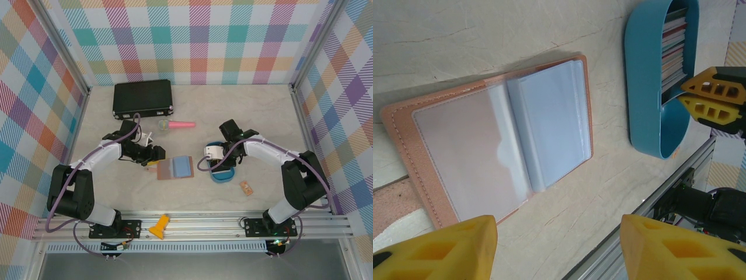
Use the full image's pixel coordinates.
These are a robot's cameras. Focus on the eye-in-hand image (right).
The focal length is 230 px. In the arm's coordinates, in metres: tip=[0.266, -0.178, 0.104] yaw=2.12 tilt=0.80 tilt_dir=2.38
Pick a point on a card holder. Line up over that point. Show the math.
Card holder: at (498, 151)
Going straight down, the gripper lands at: (468, 171)
Error right in the picture ~ 0.023 m
Error up in the picture ~ 0.008 m
Picture right, in the arm's axes = (cos(yaw), sin(yaw)) = (cos(2.12), sin(2.12)) = (-0.522, 0.853)
Picture up, in the arm's axes = (-sin(yaw), cos(yaw)) = (-0.853, -0.522)
Move = error right * picture right + error up * picture up = 0.023 * (-0.522, 0.853) + 0.008 * (-0.853, -0.522) = (-0.019, 0.015) m
New position = tip + move = (0.266, -0.178) + (-0.019, 0.015) = (0.247, -0.163) m
Length of the move = sqrt((-0.019)**2 + 0.015**2) = 0.024 m
Lined up to begin with (within 0.02 m)? 0.024 >= 0.02, so no
